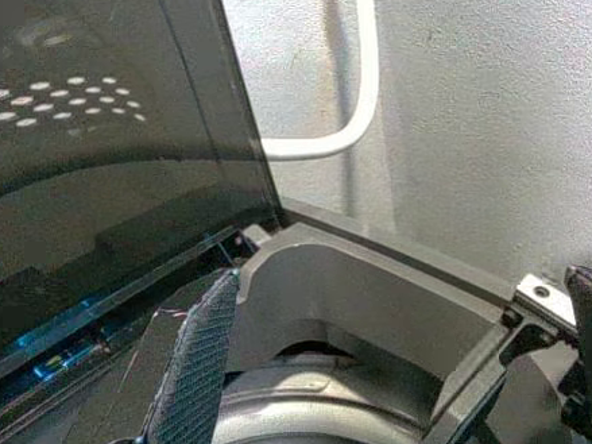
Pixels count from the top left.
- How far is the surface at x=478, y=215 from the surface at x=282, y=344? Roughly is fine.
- about 40 centimetres
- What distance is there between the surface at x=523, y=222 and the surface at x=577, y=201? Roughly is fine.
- about 7 centimetres
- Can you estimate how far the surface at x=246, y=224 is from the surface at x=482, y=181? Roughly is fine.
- about 40 centimetres
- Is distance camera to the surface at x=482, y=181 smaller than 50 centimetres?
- no
